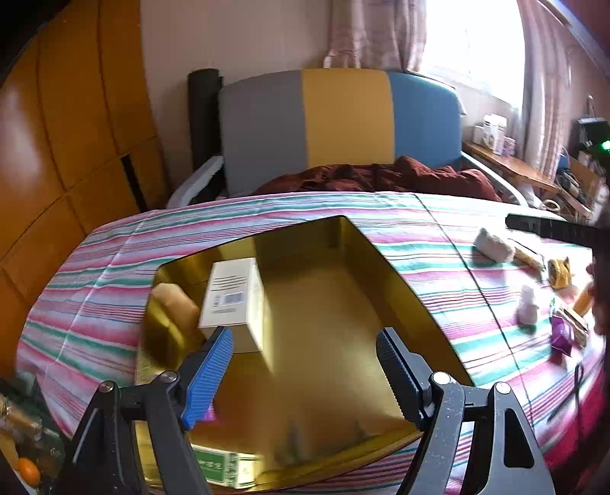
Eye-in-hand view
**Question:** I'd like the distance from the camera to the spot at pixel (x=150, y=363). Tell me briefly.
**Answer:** Around 19.0 centimeters.

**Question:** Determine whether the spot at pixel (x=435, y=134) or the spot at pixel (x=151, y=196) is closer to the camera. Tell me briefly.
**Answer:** Closer: the spot at pixel (x=435, y=134)

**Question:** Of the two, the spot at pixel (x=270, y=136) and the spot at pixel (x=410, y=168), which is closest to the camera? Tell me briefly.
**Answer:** Going with the spot at pixel (x=410, y=168).

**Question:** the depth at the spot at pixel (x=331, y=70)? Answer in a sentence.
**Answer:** It's 73.0 centimeters away.

